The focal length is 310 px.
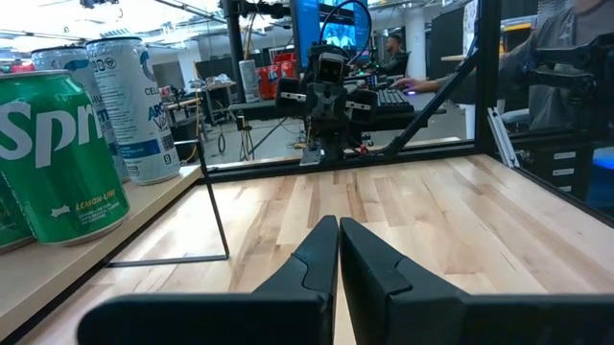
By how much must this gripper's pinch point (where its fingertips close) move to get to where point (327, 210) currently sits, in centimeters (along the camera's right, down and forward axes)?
(2.2, 4.4, 45.3)

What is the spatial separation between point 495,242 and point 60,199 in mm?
460

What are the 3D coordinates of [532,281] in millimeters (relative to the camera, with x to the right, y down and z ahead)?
(237, 113, 327)

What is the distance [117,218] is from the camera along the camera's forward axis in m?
0.245

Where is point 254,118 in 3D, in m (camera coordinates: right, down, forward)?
(-0.212, -0.220, 1.200)

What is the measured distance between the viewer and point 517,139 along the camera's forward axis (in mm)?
729

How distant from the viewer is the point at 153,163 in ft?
1.131

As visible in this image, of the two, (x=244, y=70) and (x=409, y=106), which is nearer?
(x=409, y=106)

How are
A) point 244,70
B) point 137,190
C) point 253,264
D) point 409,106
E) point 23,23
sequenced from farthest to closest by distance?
point 23,23 > point 244,70 > point 409,106 > point 253,264 > point 137,190

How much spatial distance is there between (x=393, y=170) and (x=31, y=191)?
63.1 centimetres

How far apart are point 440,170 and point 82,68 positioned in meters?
0.635

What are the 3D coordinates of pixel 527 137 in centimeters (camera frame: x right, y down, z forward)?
(51.8, -9.0, 73.3)

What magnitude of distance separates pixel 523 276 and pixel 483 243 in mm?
69

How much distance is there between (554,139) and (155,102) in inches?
32.32

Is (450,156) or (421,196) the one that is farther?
(450,156)

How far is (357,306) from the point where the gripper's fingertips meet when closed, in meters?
0.032

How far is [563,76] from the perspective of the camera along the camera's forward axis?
2.410 feet

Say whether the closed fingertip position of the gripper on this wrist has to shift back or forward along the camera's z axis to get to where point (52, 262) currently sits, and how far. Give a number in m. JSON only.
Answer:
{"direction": "forward", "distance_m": 0.105}

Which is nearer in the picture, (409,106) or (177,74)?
(409,106)

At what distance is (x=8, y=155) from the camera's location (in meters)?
0.198

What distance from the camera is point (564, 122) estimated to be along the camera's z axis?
80.0cm

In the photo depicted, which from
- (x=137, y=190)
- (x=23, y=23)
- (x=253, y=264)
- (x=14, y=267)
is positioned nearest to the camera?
(x=14, y=267)

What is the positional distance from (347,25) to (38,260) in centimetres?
136.3

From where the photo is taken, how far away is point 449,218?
0.478 m

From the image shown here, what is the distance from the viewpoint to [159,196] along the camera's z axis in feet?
1.033

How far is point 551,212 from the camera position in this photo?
452 mm

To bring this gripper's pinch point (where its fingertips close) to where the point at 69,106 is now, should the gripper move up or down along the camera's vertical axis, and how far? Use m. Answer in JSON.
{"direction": "up", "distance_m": 0.066}
